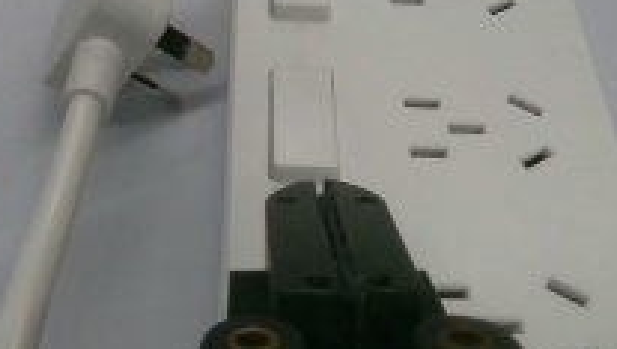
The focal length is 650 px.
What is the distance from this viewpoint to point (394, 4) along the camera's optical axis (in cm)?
16.1

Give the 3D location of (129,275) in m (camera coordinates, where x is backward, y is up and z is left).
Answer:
(-0.144, -0.023, 0.041)

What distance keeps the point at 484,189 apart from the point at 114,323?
3.29 inches

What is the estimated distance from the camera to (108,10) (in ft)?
0.447

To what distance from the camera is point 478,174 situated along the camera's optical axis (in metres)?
0.138

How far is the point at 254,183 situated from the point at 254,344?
0.200 feet

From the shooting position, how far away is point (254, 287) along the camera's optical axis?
0.088 meters

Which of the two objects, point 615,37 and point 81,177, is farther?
point 615,37

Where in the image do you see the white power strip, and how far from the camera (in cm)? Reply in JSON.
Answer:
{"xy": [454, 123], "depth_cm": 14.5}

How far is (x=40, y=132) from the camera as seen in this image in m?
0.160

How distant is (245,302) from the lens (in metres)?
0.086

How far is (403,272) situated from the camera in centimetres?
8.2

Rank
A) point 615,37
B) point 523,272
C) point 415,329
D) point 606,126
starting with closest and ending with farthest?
point 415,329
point 523,272
point 606,126
point 615,37

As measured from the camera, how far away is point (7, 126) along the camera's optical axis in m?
0.160

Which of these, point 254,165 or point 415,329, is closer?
point 415,329

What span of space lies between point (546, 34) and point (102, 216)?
4.52 inches

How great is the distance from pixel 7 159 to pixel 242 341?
0.110 metres

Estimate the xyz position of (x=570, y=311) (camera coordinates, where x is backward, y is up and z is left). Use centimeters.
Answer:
(-12.5, -2.6, -4.9)
